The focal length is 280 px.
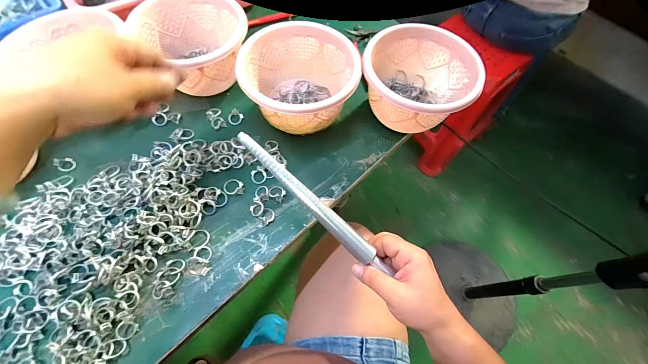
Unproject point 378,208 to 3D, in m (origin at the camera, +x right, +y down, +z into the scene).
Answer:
(0.223, 0.108, 1.136)

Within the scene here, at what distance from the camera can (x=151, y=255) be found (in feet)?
1.005

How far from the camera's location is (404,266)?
0.280m

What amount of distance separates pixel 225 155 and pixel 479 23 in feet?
2.923

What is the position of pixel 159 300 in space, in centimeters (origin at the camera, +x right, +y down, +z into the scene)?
(-17.4, 12.5, 29.3)

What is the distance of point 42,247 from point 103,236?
0.194ft

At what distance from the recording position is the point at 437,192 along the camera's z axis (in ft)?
3.756

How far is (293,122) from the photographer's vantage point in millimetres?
347

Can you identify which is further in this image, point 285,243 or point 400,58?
point 400,58

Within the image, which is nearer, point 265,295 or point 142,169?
point 142,169

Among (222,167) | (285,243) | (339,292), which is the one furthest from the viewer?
(339,292)

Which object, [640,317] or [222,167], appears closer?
[222,167]

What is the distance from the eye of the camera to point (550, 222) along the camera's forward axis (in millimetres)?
1148

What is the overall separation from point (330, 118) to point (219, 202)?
0.178 metres

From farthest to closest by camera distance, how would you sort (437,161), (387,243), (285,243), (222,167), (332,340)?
1. (437,161)
2. (332,340)
3. (222,167)
4. (285,243)
5. (387,243)

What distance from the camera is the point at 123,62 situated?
0.215 m

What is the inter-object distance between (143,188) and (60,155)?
132 millimetres

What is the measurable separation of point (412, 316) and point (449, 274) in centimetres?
87.5

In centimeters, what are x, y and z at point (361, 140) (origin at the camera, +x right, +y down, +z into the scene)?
(5.4, -6.0, 39.8)

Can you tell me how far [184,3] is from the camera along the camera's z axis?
39.7 centimetres

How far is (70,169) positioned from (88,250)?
12.8cm

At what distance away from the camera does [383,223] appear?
1.156m

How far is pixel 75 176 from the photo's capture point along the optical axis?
1.174 feet
